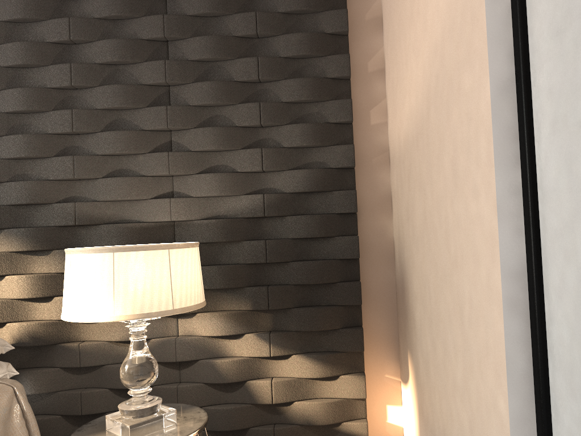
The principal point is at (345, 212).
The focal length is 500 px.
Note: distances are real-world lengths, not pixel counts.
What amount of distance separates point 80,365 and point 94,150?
0.91 meters

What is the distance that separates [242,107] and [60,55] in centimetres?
82

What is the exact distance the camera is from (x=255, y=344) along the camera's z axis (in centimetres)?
213

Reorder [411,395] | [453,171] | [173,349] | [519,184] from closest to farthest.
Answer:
[519,184], [453,171], [411,395], [173,349]

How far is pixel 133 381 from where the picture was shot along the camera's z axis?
1677 mm

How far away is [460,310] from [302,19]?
64.6 inches

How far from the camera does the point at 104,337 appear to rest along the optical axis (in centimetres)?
212

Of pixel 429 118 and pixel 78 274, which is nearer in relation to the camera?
pixel 429 118

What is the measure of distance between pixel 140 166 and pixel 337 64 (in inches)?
37.9

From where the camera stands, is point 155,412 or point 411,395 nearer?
point 155,412

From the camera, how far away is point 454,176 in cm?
104

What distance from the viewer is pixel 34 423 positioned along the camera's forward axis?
78.1 inches

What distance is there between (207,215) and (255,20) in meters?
0.87

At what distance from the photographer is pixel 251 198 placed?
2153 millimetres

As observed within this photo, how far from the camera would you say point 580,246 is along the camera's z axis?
626 millimetres

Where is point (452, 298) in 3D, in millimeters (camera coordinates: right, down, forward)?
(240, 192, 1118)

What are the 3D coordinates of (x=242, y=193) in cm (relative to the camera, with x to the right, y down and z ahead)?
(-45, -8, 217)

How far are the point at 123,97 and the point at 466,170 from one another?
173cm

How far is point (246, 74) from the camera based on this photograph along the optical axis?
7.13 feet

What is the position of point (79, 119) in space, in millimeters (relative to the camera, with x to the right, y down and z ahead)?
(-1137, -400, 2137)

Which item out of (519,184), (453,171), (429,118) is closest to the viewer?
(519,184)

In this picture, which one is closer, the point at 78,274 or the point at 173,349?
the point at 78,274

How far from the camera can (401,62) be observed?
5.66 feet
